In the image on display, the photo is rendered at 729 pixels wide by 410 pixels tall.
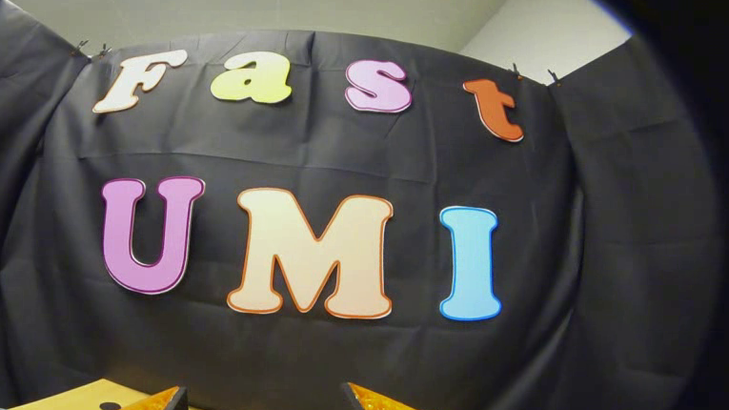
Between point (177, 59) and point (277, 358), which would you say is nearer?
point (277, 358)

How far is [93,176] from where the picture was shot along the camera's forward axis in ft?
1.930

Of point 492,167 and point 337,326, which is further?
point 492,167

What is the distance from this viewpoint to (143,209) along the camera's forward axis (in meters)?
0.591

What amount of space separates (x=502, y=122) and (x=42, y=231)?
1472 mm

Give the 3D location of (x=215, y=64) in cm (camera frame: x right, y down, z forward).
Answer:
(-42.3, -54.3, 81.4)

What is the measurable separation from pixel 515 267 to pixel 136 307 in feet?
3.197

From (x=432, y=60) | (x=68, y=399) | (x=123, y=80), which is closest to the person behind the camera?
(x=68, y=399)

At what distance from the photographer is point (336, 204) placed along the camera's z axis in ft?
2.401

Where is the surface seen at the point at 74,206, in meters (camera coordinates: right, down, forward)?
(-0.757, -0.037, 0.547)

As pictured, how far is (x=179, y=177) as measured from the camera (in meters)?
0.628

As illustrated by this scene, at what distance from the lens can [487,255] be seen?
0.755m

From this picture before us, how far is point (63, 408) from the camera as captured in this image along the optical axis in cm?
25.3

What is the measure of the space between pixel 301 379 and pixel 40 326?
786mm

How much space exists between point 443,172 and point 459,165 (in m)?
0.061

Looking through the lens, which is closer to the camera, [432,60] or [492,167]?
[492,167]

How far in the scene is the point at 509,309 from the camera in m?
0.718

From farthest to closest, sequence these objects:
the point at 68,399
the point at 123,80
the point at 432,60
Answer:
the point at 432,60, the point at 123,80, the point at 68,399

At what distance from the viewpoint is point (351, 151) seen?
0.796 metres

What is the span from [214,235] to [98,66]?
38.39 inches

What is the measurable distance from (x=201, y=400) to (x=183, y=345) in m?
0.178

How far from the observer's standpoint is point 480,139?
87.8 centimetres

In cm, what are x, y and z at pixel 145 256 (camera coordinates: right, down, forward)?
(-49.8, 12.3, 55.8)
